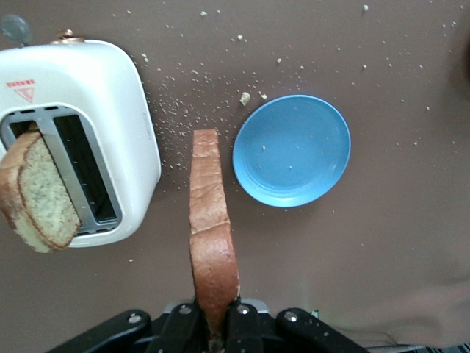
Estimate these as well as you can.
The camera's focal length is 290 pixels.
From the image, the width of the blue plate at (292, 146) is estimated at 20 cm.
